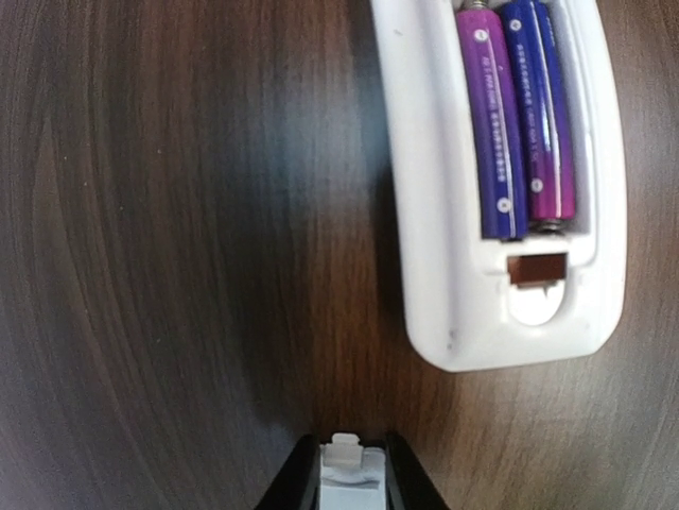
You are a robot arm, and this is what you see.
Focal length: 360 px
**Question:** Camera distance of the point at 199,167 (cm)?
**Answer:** About 8.4 cm.

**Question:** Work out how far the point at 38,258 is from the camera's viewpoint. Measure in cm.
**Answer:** About 10.1 cm.

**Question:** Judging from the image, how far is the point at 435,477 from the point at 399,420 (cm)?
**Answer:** About 2.6 cm.

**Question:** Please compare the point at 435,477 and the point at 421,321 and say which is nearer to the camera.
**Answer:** The point at 421,321.

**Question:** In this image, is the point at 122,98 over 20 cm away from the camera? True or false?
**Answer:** False.

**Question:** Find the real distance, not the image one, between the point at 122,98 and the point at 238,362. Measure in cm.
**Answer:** About 8.5 cm.

